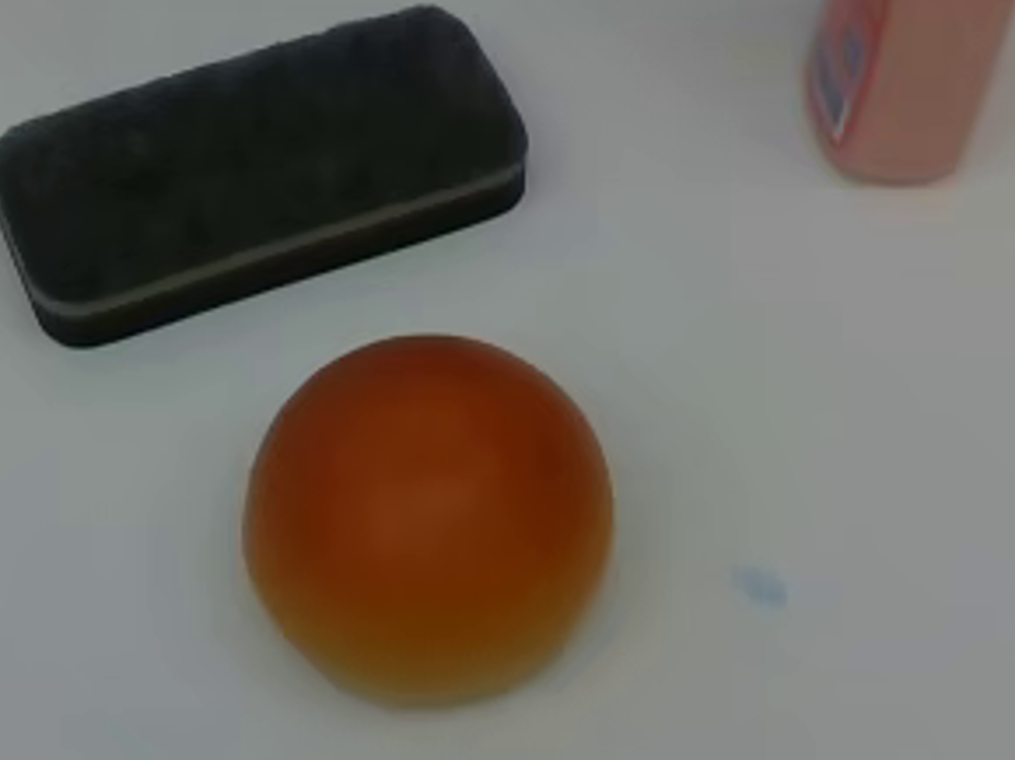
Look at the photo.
how long is the dark eraser block at (180, 197)
[mm]

Tip to tip, the dark eraser block at (180, 197) measures about 114 mm.

How wide must the gripper open to fit around the peach-coloured round fruit (mm)?

The peach-coloured round fruit is roughly 67 mm across.

Looking at this photo, what's the depth of the peach-coloured round fruit (mm)?

The peach-coloured round fruit sits 371 mm from the camera.

